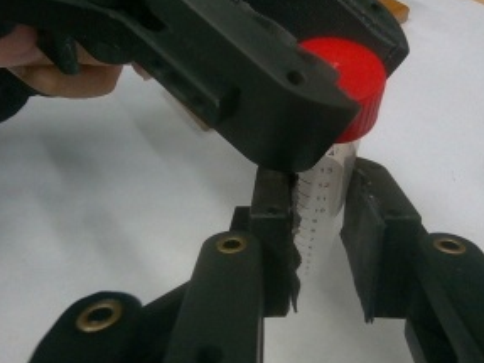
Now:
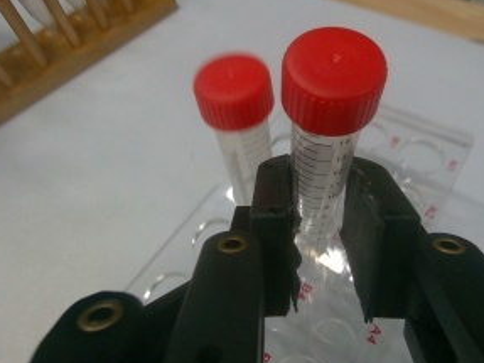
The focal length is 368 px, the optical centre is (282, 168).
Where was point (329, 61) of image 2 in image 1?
moved
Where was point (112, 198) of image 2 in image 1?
hidden
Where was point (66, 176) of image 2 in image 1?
hidden
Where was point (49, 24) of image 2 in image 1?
hidden
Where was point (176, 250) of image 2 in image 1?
hidden
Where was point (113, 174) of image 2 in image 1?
hidden
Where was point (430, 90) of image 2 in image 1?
out of view
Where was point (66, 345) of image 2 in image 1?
on the gripper
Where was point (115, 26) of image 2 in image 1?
hidden
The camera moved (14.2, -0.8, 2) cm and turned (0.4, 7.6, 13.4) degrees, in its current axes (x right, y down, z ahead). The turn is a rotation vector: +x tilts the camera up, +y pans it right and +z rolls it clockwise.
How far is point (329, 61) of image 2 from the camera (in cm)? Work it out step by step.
Match in image 1: it moved, so can't triangulate
Depth ≈ 5.9 cm
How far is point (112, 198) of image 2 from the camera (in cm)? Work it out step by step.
Match in image 1: hidden, so can't triangulate
Depth ≈ 23.0 cm
